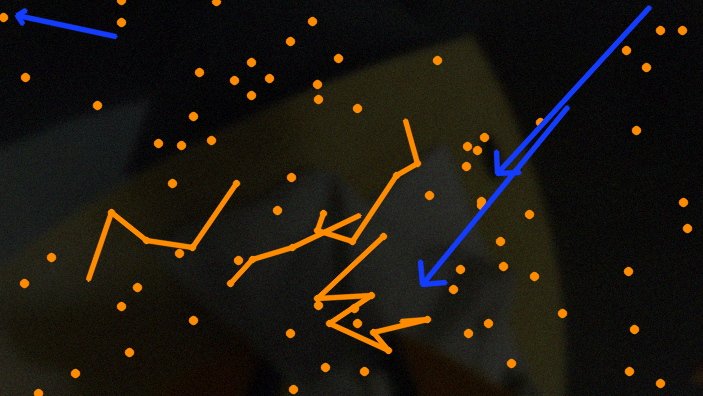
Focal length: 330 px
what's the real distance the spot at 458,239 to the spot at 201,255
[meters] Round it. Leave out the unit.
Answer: 0.16
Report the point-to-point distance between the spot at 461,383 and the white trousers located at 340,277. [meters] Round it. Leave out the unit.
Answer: 0.07
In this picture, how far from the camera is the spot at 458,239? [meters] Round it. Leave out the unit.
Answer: 0.21
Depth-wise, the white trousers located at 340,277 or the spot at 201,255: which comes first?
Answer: spot at 201,255
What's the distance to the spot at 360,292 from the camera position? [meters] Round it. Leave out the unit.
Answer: 0.14
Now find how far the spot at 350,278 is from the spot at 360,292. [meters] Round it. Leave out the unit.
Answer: 0.01
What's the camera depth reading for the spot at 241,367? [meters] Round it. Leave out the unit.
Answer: 0.10
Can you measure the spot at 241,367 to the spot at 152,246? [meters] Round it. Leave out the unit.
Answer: 0.06
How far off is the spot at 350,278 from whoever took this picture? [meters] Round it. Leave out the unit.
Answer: 0.14
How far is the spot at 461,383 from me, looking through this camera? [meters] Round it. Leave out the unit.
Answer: 0.09
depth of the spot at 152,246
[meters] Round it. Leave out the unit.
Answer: 0.10
